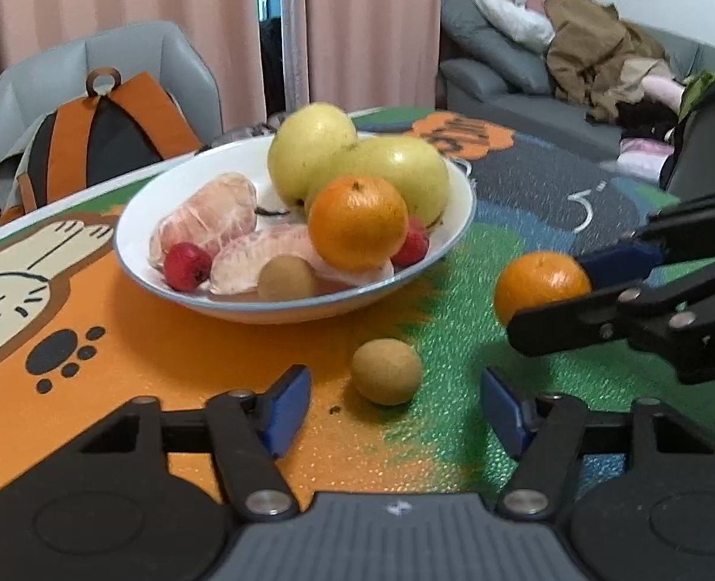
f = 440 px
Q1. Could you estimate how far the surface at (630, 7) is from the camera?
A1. The depth is 1581 mm.

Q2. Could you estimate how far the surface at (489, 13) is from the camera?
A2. The depth is 1724 mm.

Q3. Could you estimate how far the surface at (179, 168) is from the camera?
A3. The depth is 276 mm.

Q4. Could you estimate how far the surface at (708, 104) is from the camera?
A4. The depth is 600 mm.

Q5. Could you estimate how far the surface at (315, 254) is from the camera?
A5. The depth is 186 mm.

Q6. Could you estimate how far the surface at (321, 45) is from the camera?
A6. The depth is 1460 mm.

